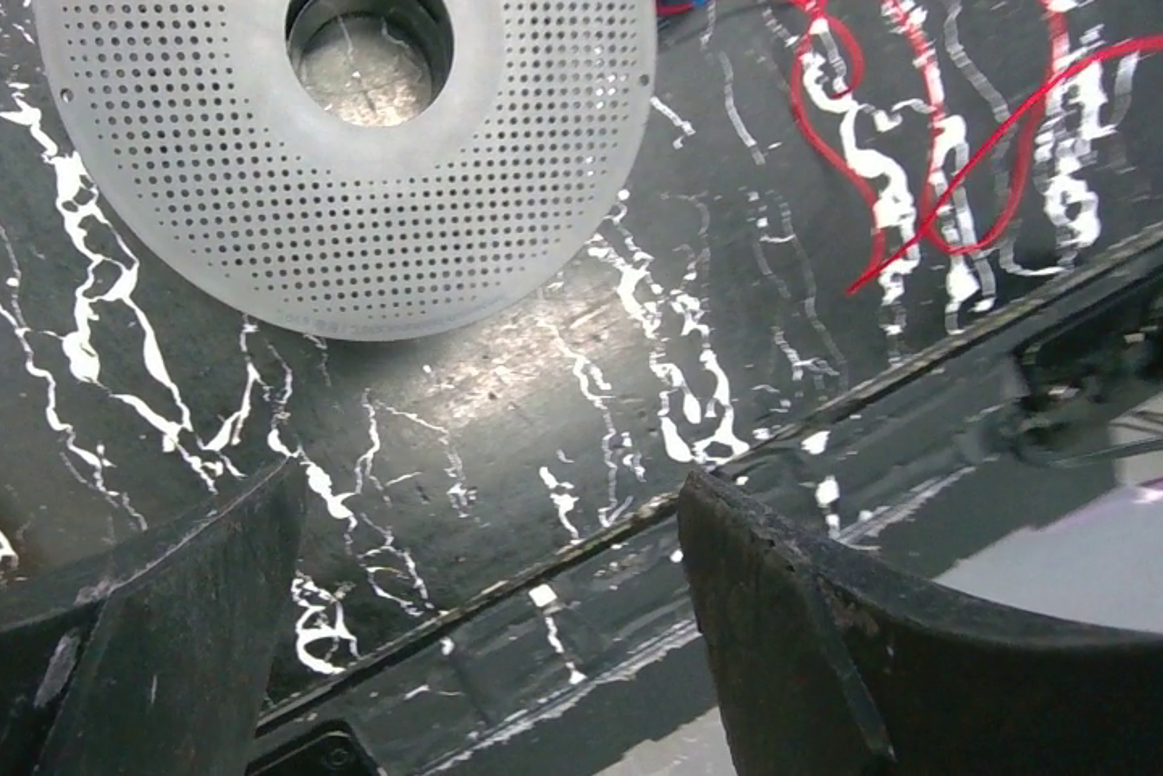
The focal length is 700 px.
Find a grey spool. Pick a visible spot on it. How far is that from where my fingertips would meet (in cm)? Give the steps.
Where the fingertips would meet: at (486, 478), depth: about 14.9 cm
Grey spool: at (365, 233), depth: about 23.8 cm
Forward = object depth - fingertip depth = 23.8 - 14.9 = 8.9 cm
Right of the fingertips: about -4.2 cm
Down from the fingertips: about -7.2 cm
Distance = sqrt(forward^2 + right^2 + down^2) = sqrt(8.9^2 + (-4.2)^2 + (-7.2)^2) = 12.2 cm
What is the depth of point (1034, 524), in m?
0.41
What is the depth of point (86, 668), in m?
0.07
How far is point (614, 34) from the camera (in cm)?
24.2
